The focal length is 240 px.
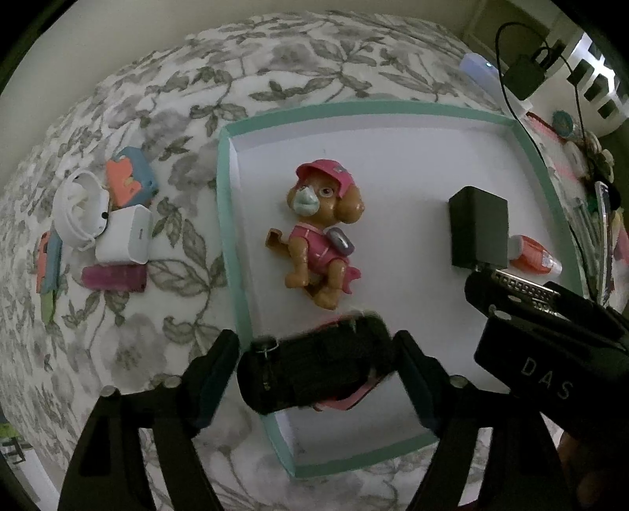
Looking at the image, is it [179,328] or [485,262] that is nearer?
[485,262]

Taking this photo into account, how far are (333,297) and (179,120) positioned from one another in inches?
8.61

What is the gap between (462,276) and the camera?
15.1 centimetres

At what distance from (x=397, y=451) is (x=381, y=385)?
0.047 meters

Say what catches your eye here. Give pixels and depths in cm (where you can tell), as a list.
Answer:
- white round fan (81,208)
- pink cap (328,169): 12.1 cm
- white charger block (126,236): 13.1 cm
- floral bedspread (275,63): 18.8 cm
- magenta case (114,277): 14.3 cm

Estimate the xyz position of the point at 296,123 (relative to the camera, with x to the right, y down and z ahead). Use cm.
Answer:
(-1.2, -10.9, 15.5)

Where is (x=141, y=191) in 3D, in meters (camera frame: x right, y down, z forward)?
(-0.136, -0.062, 0.148)

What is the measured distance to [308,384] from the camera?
97 millimetres

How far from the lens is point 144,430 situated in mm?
131

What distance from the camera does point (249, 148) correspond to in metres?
0.166

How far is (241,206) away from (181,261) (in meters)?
0.060

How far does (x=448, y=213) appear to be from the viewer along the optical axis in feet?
0.521

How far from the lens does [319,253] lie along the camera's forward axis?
0.128 meters

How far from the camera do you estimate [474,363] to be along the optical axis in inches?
5.55

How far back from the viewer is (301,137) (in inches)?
6.60

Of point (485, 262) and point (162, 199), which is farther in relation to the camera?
point (162, 199)

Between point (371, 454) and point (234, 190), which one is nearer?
point (371, 454)

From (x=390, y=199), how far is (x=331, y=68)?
0.557ft
